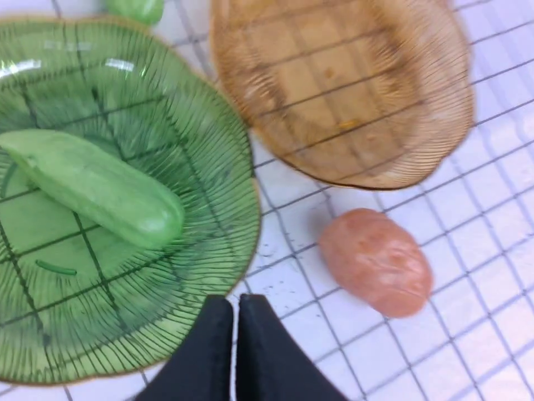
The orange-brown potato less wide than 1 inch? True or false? false
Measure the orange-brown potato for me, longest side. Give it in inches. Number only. 3.5
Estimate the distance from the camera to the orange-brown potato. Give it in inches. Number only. 14.0
